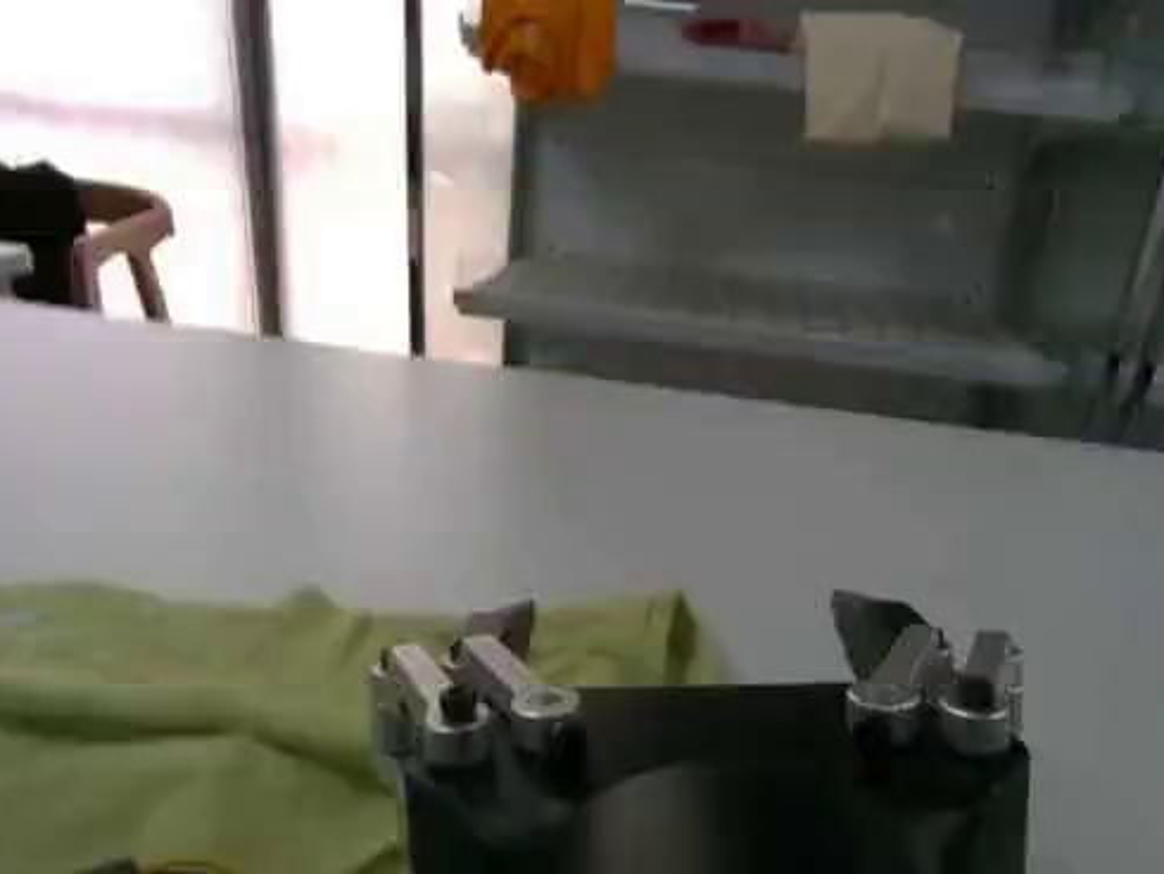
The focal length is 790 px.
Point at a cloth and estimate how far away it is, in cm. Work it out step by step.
Position in the image: (882, 55)
Endpoints: (806, 78), (958, 78)
Apparent size = 958 − 806 = 152 px
Actual size ≈ 19.5 cm
Distance from the camera = focal length × actual size ÷ apparent size = 790 × 19.5 ÷ 152 = 101.3 cm
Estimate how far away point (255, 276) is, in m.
1.871
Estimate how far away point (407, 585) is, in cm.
34.2
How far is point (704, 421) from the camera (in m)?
0.579
